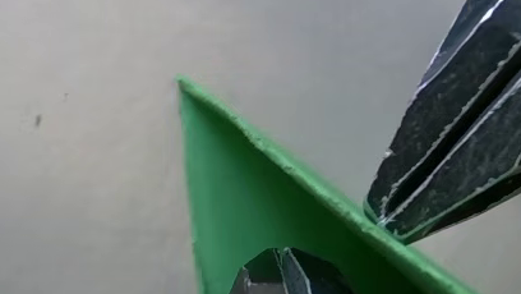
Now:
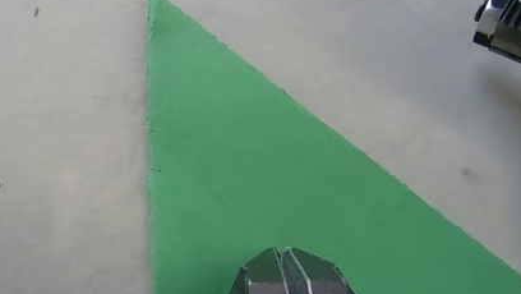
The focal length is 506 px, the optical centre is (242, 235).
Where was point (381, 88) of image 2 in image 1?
hidden
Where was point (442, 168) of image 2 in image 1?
[506, 278]
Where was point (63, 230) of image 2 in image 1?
out of view
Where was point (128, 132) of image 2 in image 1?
[161, 270]
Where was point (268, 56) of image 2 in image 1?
[309, 154]
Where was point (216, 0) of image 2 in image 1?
[245, 83]
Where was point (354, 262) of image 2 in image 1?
out of view
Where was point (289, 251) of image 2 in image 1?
on the gripper
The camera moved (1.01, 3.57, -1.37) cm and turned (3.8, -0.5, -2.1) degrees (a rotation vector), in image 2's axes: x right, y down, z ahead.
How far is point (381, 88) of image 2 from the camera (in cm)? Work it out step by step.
Same point in image 1: hidden, so can't triangulate
Depth ≈ 13.3 cm
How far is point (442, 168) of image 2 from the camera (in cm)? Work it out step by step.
Same point in image 1: (506, 278)
Lens distortion: small
Corrected for the turn = (506, 278) rotated by (-3.8, 0.5, 2.1) degrees = (512, 322)
Shift in y = 322 − 168 = 154 px
Pixels from centre = 322 − 235 = 87 px
Depth = (focal length × move down − pixels from centre × move ahead) ÷ shift = (506 × 3.57 − 87 × (-1.37)) ÷ 154 = (1806.42 − (-119.19)) ÷ 154 = 1925.61 ÷ 154 = 12.5 cm
